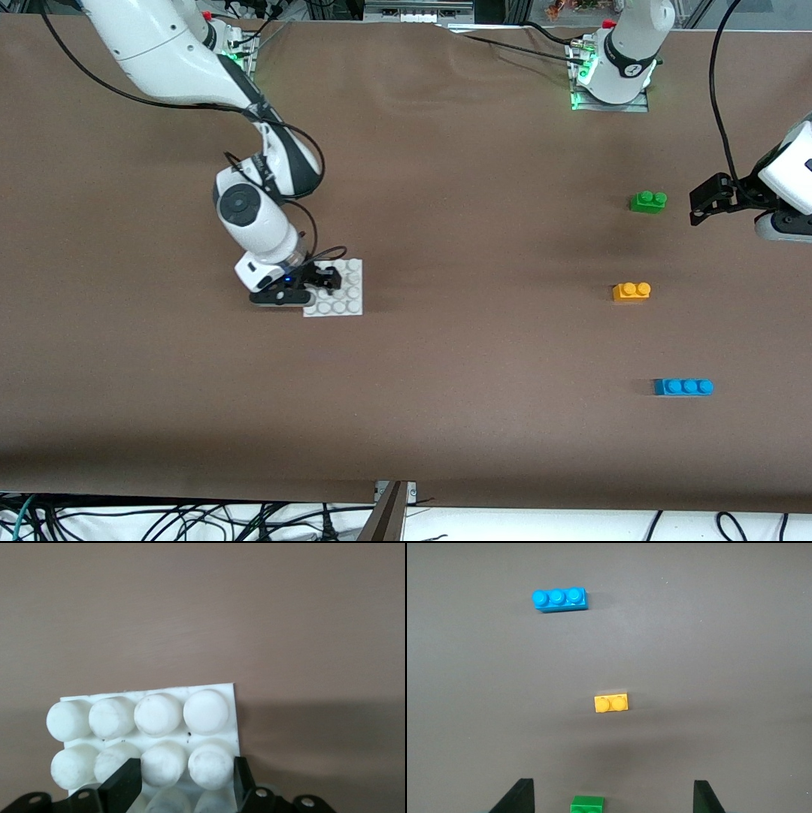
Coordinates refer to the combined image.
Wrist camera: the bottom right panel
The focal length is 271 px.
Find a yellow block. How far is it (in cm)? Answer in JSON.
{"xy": [610, 702], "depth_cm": 51.3}
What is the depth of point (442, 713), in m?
0.552
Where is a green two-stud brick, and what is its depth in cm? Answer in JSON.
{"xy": [587, 808], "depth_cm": 53.5}
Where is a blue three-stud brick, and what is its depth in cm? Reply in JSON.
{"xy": [559, 599], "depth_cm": 48.6}
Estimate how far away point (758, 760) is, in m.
0.568
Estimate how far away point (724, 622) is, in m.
0.538
